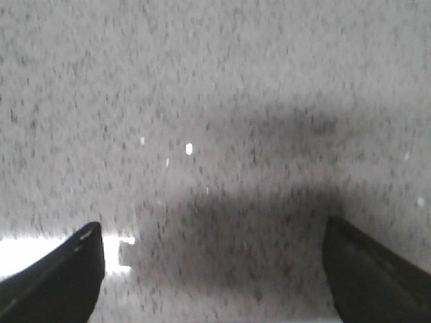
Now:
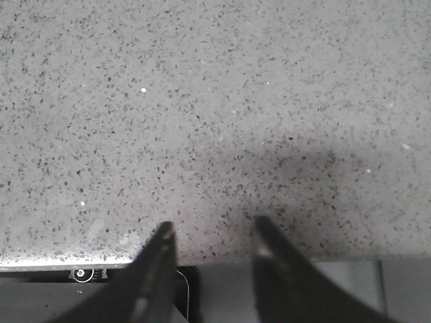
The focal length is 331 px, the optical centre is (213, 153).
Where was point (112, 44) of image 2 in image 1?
[107, 89]
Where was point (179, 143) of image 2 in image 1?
[180, 200]
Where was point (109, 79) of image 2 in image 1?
[105, 128]
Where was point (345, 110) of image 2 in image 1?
[357, 163]
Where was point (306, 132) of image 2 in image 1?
[315, 187]
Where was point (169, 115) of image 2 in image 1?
[170, 169]
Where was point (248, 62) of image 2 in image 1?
[254, 109]
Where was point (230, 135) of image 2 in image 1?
[235, 191]
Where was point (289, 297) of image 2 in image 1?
on the gripper
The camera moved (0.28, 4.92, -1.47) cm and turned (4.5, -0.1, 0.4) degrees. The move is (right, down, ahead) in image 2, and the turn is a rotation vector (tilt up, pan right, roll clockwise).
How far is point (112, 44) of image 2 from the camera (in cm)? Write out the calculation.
In image 1: (107, 89)
Lens distortion: small
Corrected for the turn = (107, 89) rotated by (-4.5, 0.1, -0.4) degrees = (109, 116)
Disparity in y = 116 - 44 = 72 px
Pixels from centre = 116 - 153 = -37 px
Depth = (focal length × move down - pixels from centre × move ahead) / disparity = (331 × 4.92 - (-37) × (-1.47)) / 72 = (1628.52 - 54.39) / 72 = 1574.13 / 72 = 21.9 cm
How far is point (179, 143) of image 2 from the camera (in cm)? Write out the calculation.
In image 1: (180, 200)
Lens distortion: small
Corrected for the turn = (180, 200) rotated by (-4.5, 0.1, -0.4) degrees = (181, 227)
Disparity in y = 227 - 143 = 84 px
Pixels from centre = 227 - 153 = 74 px
Depth = (focal length × move down - pixels from centre × move ahead) / disparity = (331 × 4.92 - 74 × (-1.47)) / 84 = (1628.52 - (-108.78)) / 84 = 1737.3 / 84 = 20.7 cm
